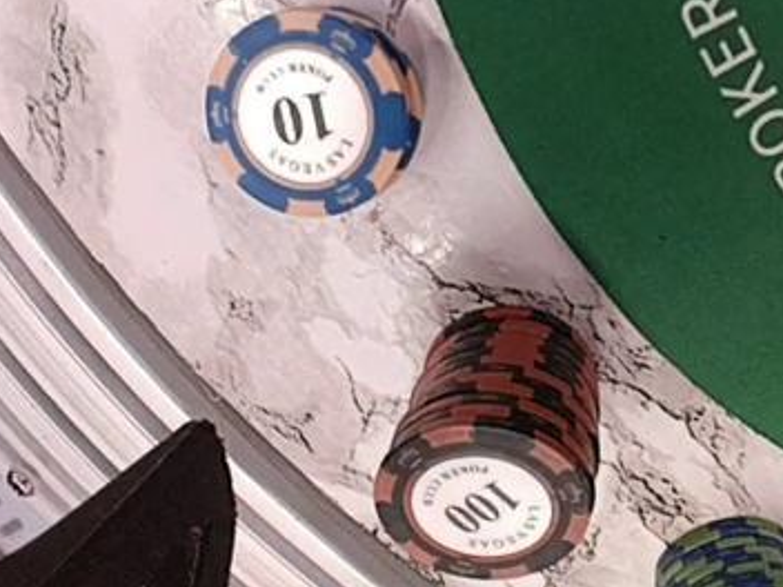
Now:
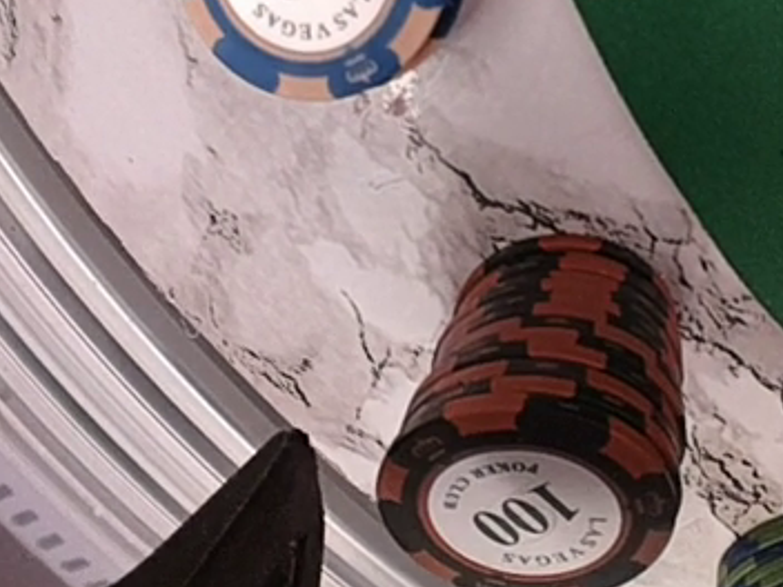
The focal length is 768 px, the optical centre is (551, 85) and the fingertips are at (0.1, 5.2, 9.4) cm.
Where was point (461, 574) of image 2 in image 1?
[439, 559]
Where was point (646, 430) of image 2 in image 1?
[563, 440]
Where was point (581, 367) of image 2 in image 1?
[514, 397]
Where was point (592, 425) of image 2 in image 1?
[523, 437]
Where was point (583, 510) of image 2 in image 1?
[523, 500]
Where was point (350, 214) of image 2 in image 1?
[340, 298]
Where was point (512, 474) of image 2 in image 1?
[470, 475]
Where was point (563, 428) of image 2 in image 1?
[503, 439]
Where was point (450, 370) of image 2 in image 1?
[422, 404]
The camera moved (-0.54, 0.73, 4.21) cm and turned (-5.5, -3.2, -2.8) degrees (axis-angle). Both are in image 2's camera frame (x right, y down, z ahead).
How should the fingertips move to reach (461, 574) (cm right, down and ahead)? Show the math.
In image 1: (439, 559)
Lens distortion: too large to triangulate
Depth by eye ≈ 9.3 cm
Right of the camera ≈ -1.3 cm
Down from the camera ≈ 6.9 cm
From the fingertips = (right, down, depth) − fingertips = (-1.3, 6.9, 9.3) − (0.1, 5.2, 9.4) = (-1.4, 1.7, -0.1) cm
If I closed now, would that point be between the fingertips? maybe
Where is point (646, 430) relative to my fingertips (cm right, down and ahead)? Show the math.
In image 1: (563, 440)
Lens distortion: too large to triangulate
Depth by eye ≈ 8.8 cm
Right of the camera ≈ 1.2 cm
Down from the camera ≈ 4.3 cm
From the fingertips = (right, down, depth) − fingertips = (1.2, 4.3, 8.8) − (0.1, 5.2, 9.4) = (1.1, -0.9, -0.6) cm
If I closed now, would that point be between the fingertips? maybe
